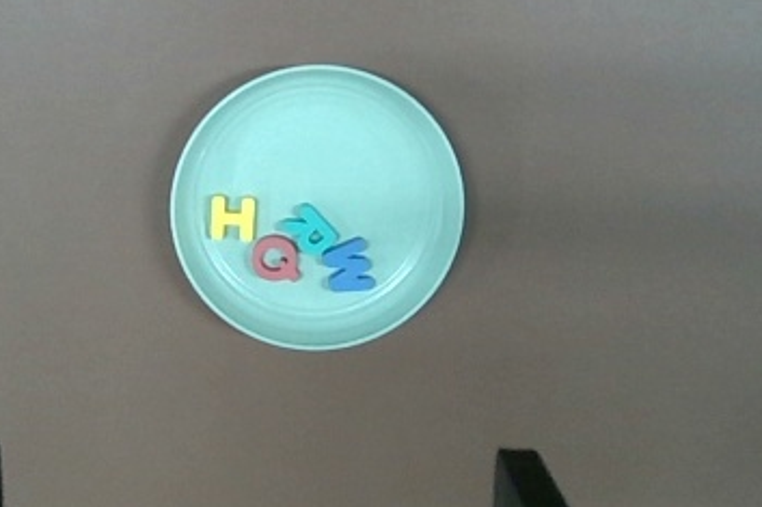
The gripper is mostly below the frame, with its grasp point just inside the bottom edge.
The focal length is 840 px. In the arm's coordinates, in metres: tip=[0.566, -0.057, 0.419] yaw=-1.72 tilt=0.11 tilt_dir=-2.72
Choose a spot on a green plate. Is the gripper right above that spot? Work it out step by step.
Green plate: at (331, 139)
Going straight down, the gripper lands at: (251, 156)
Gap right in the picture ≈ 0.056 m
Gap up in the picture ≈ 0.011 m
Picture right, in the arm's axes = (cos(yaw), sin(yaw)) = (cos(-1.72), sin(-1.72)) = (-0.149, -0.989)
Picture up, in the arm's axes = (-sin(yaw), cos(yaw)) = (0.989, -0.149)
Move = gap right * picture right + gap up * picture up = 0.056 * (-0.149, -0.989) + 0.011 * (0.989, -0.149) = (0.003, -0.057) m
Goal = tip + move = (0.566, -0.057) + (0.003, -0.057) = (0.569, -0.114) m
Distance to move = sqrt(0.003^2 + (-0.057)^2) = 0.057 m
Lined up (within 0.02 m)? 0.057 >= 0.02, so no
